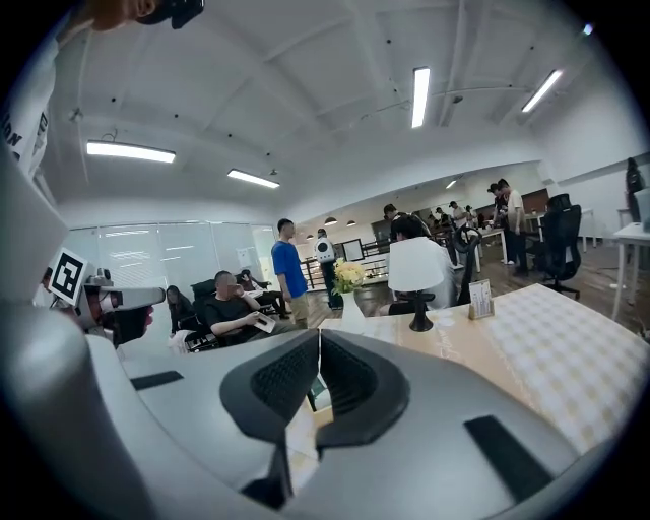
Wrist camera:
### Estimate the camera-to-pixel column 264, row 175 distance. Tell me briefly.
373 centimeters from the camera.

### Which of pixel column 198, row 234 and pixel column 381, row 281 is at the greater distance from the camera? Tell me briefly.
Pixel column 381, row 281 lies farther out.

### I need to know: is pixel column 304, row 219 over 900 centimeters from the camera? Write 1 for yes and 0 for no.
0

